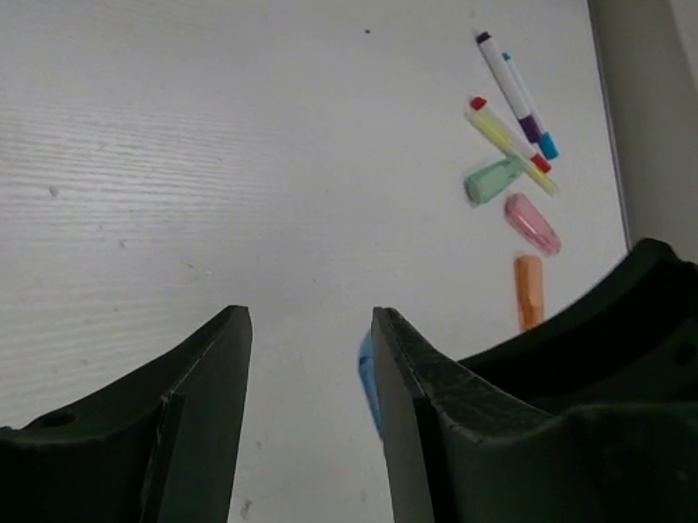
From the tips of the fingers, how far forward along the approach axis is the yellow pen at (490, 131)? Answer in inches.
around 13 in

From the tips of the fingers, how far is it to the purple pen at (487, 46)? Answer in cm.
around 45 cm

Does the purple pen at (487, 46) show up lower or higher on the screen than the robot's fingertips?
higher

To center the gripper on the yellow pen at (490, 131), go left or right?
right

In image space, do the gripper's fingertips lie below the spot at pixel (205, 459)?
no

